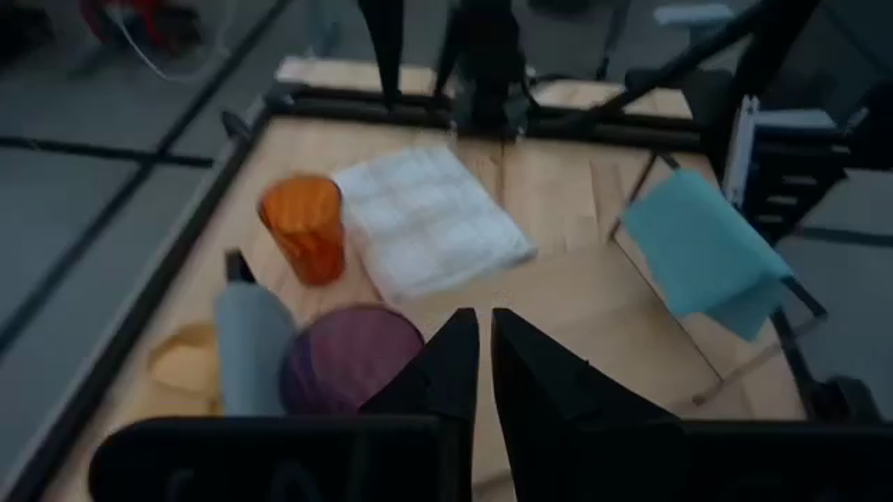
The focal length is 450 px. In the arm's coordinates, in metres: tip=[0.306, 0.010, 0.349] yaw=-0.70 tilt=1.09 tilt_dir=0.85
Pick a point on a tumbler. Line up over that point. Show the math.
Tumbler: pixel (352, 359)
Where the gripper would land: below the image
Offset right in the image ≈ -0.065 m
Offset up in the image ≈ 0.080 m
Image right, in the arm's axes = (cos(yaw), sin(yaw)) = (cos(-0.70), sin(-0.70)) = (0.765, -0.644)
Image up, in the arm's axes = (-sin(yaw), cos(yaw)) = (0.644, 0.765)
Move = offset right * image right + offset up * image up = -0.065 * (0.765, -0.644) + 0.080 * (0.644, 0.765) = (0.002, 0.103) m
Goal = tip + move = (0.306, 0.010) + (0.002, 0.103) = (0.308, 0.113) m
Distance to move = sqrt(0.002^2 + 0.103^2) = 0.103 m
Lined up before moving (within 0.02 m)? 0.103 >= 0.02, so no
